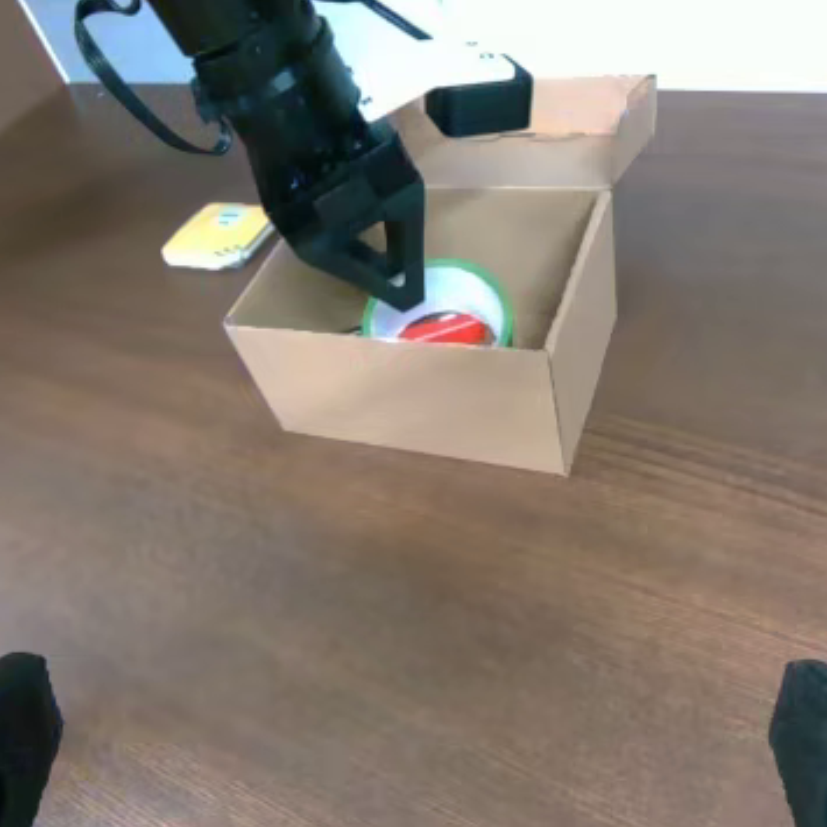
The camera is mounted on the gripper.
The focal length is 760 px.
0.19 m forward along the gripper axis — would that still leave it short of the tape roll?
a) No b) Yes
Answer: b
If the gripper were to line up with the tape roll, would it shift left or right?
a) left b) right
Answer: b
